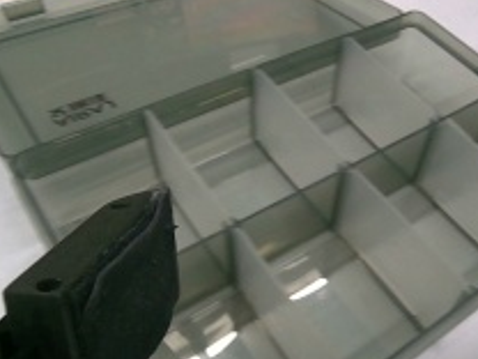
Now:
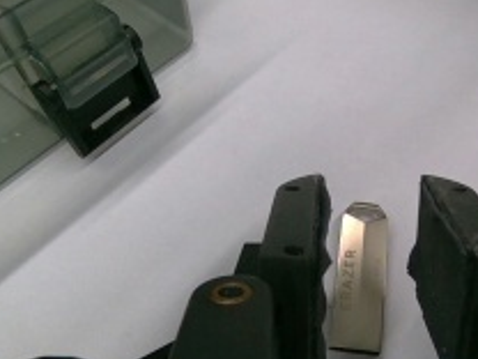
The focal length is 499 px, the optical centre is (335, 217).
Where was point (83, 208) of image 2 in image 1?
out of view
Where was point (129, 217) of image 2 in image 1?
out of view
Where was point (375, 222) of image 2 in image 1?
out of view
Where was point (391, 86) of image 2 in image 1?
out of view
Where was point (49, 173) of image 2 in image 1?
out of view
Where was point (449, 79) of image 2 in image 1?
out of view
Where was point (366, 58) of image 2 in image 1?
out of view
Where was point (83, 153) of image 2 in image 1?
out of view
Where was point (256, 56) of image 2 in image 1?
out of view
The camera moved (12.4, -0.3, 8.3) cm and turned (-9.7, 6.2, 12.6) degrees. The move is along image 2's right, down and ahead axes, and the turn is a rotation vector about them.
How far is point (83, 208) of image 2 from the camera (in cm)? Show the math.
Match in image 1: out of view, so can't triangulate
Depth by eye ~ 12.7 cm
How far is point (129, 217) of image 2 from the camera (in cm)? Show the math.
Match in image 1: out of view, so can't triangulate
Depth by eye ~ 12.7 cm
